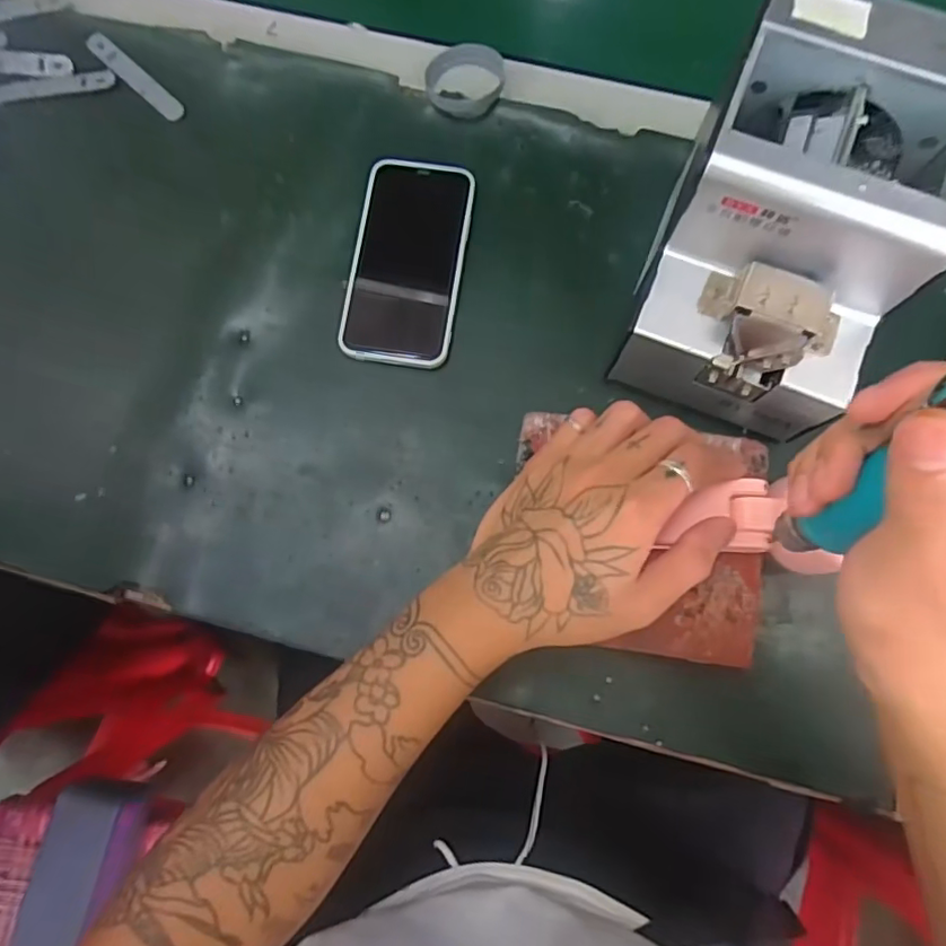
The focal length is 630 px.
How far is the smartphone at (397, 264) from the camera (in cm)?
43.1
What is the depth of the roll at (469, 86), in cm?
45.5
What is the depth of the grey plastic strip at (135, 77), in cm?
46.6
